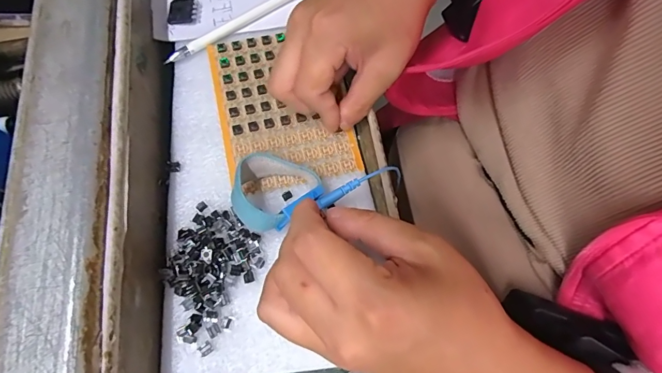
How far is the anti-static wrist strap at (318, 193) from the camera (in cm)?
23.4
